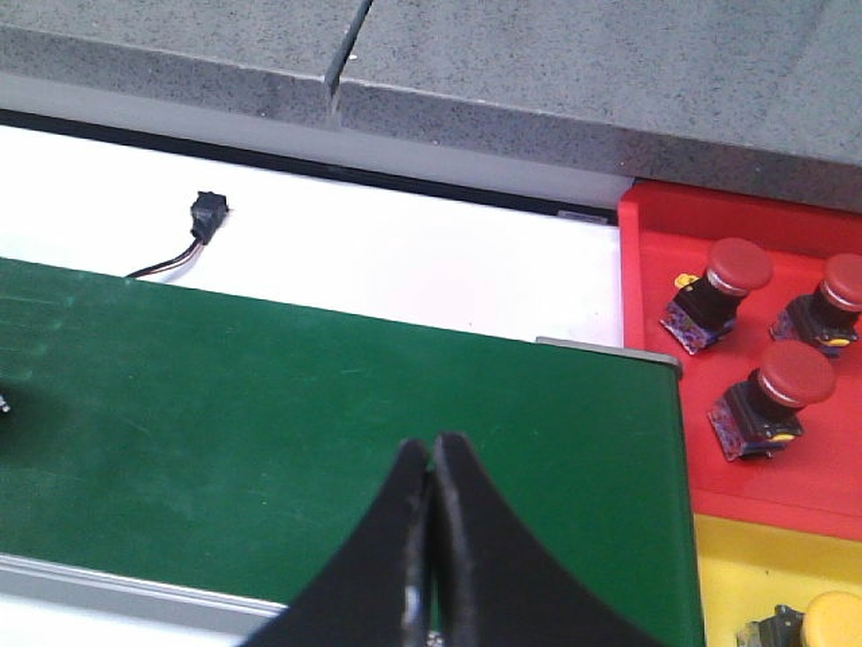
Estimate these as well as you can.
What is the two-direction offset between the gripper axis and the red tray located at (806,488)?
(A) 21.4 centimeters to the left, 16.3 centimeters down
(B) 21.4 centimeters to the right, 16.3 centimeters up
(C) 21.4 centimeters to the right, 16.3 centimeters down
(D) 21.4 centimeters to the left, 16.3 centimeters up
C
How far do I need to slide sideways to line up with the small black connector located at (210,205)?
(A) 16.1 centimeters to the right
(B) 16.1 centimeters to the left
B
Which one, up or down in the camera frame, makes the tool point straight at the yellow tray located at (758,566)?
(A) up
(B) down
B
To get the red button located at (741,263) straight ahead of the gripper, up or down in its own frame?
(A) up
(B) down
B
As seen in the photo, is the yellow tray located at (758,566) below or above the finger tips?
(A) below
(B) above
A
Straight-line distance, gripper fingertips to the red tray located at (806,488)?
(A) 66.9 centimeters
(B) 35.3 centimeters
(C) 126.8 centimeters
B
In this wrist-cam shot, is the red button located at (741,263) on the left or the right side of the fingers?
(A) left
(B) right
B
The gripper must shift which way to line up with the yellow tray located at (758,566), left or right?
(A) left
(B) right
B
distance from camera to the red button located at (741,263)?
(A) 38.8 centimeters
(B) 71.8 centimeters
A
